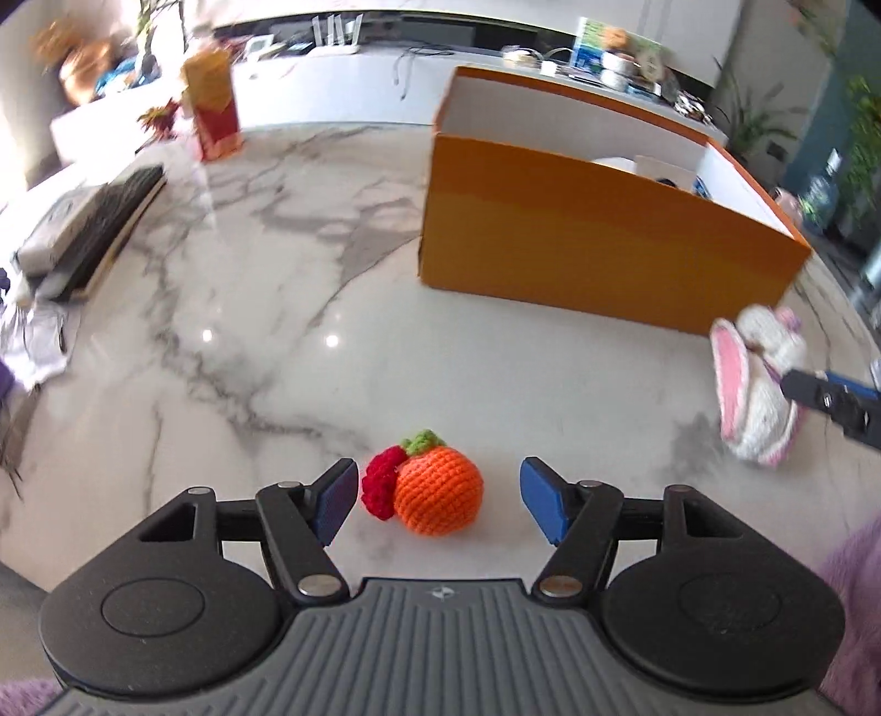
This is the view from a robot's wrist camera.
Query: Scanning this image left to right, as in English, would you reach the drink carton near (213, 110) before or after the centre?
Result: before
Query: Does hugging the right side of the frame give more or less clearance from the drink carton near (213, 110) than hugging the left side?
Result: more
